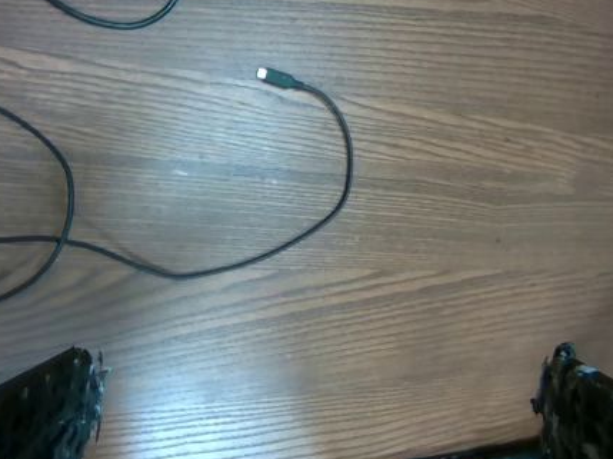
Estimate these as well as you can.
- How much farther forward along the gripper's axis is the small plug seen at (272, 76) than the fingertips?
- 34.3 cm
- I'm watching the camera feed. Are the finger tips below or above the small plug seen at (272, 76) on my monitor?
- Below
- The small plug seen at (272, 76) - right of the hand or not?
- No
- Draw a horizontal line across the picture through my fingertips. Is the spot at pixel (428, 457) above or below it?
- Below
